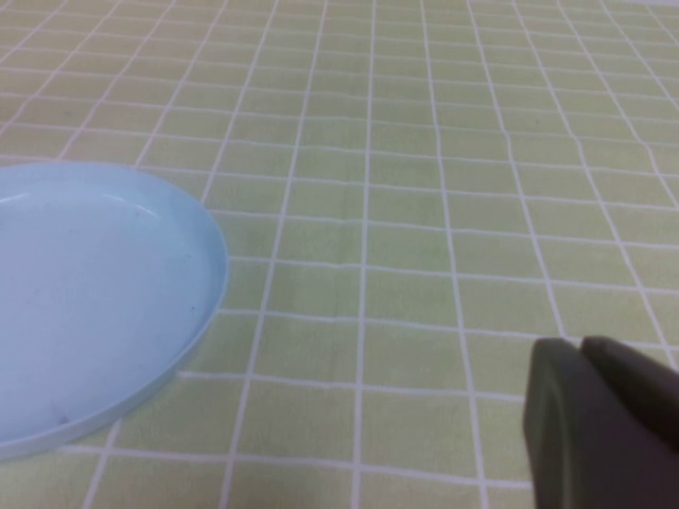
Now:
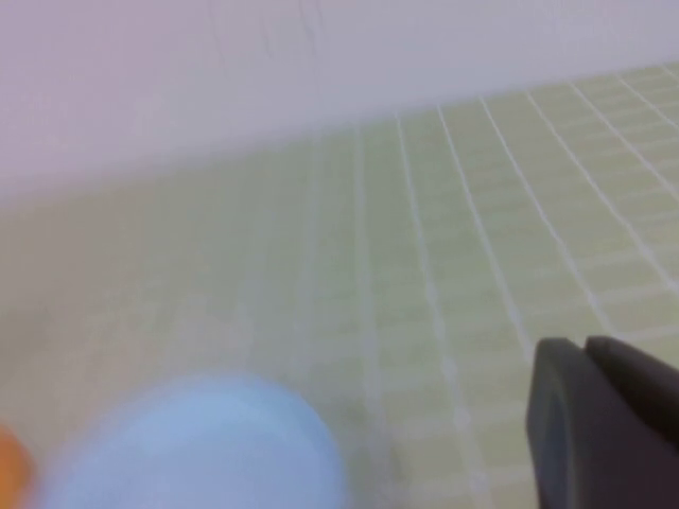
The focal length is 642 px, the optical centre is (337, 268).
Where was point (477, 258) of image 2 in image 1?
[420, 141]
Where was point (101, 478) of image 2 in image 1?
out of view
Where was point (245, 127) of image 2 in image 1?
out of view
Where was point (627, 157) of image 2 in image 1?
[586, 79]
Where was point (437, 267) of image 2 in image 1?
[378, 141]
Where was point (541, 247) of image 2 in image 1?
[485, 145]
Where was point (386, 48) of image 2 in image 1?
out of view
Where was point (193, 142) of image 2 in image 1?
out of view
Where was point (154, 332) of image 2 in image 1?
[54, 136]
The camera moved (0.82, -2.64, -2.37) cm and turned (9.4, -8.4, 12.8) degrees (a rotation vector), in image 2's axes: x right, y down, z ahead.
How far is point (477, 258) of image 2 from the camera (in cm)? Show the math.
Same point in image 1: (420, 141)
Lens distortion: small
Without the rotation = (420, 141) rotated by (-9.4, 8.4, -12.8) degrees = (496, 220)
Disparity in y = 220 - 258 = -38 px
Pixels from centre = 220 - 268 = -48 px
Depth = (focal length · move down - pixels from centre · move ahead) / disparity = (642 · (-2.64) - (-48) · (-2.37)) / (-38) = (-1694.88 - 113.76) / (-38) = -1808.64 / (-38) = 47.6 cm
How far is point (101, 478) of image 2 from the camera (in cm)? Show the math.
Same point in image 1: out of view, so can't triangulate
Estimated depth ≈ 38.1 cm
